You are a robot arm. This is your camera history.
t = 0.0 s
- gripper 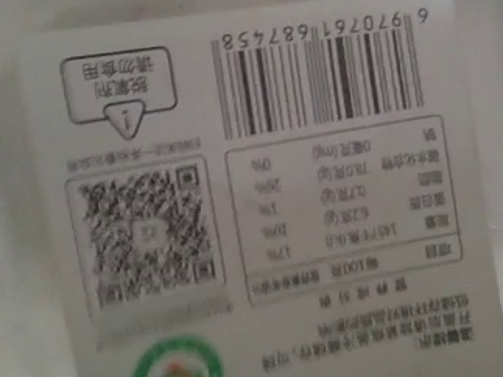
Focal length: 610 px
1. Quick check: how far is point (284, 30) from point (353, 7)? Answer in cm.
1.0 centimeters
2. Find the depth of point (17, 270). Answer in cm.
12.7 centimeters
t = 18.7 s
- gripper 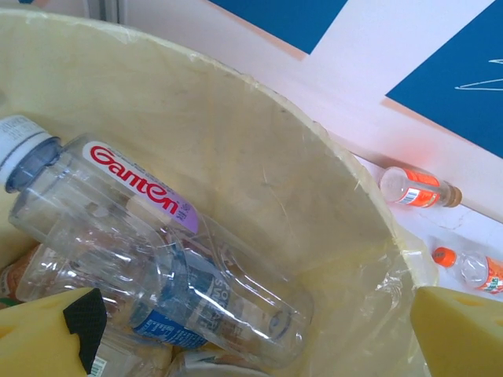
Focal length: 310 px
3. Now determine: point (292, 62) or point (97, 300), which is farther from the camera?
point (292, 62)
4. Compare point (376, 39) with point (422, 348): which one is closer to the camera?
point (422, 348)
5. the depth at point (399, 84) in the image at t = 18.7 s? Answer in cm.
41.6 centimeters
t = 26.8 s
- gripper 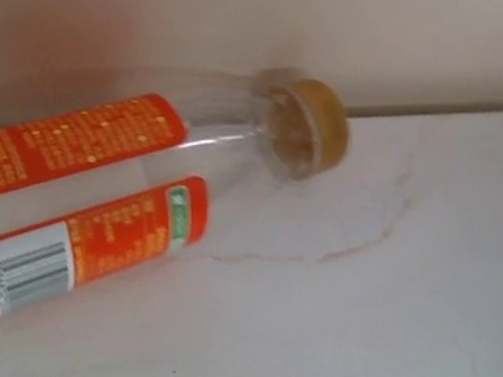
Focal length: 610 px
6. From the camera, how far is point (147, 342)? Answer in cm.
23.3 centimeters
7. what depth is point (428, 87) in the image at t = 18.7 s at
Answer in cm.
40.7 centimeters
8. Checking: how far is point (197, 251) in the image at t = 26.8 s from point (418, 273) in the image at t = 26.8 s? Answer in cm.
10.1 centimeters
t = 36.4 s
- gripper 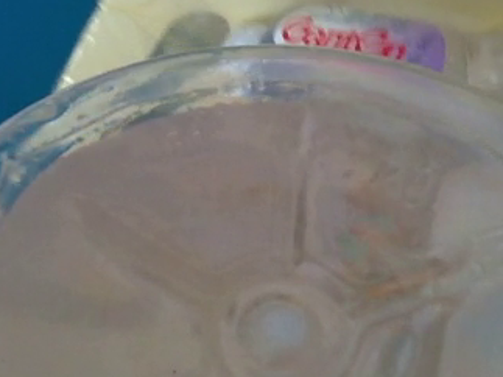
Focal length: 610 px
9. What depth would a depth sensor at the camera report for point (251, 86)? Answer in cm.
14.4 centimeters
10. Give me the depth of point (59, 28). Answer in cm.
32.9 centimeters
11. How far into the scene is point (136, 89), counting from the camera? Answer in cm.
14.3 centimeters
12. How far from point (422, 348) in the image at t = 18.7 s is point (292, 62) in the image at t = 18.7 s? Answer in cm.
40.8 centimeters
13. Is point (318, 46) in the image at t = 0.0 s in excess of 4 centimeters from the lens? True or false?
true
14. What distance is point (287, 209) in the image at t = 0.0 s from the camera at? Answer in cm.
8.5 centimeters
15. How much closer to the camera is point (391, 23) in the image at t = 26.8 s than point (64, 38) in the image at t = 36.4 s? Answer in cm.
8.9 centimeters
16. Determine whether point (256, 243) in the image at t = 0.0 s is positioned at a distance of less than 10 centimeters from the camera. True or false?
true
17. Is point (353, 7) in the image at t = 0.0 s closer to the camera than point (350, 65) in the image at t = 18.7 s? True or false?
true
